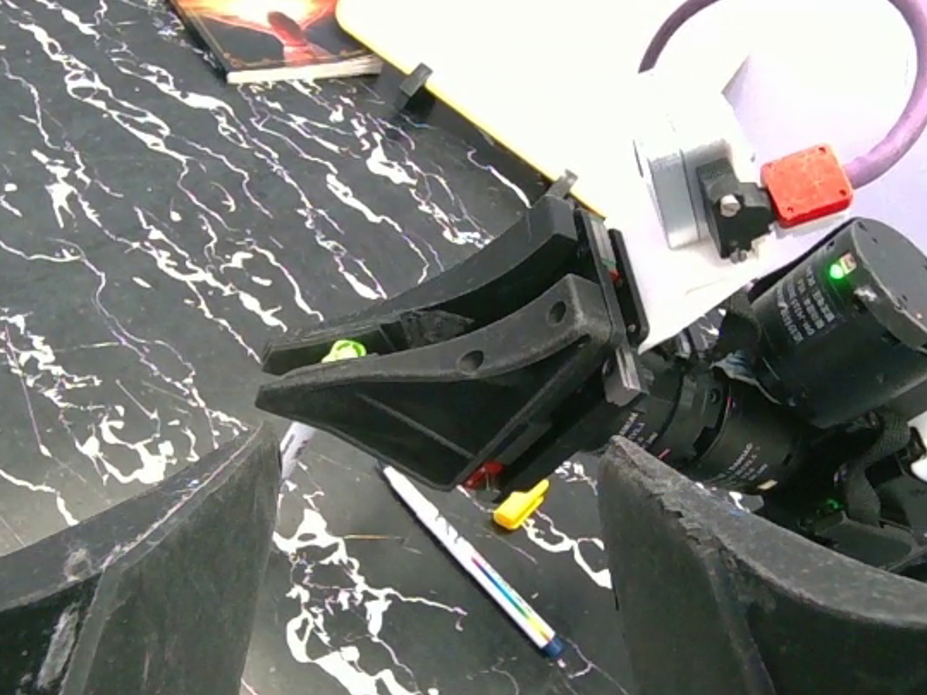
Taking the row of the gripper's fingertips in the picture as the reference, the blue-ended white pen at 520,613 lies below it.
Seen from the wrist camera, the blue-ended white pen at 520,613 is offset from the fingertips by 4.0 cm right.
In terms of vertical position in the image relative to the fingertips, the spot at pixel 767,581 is further down.
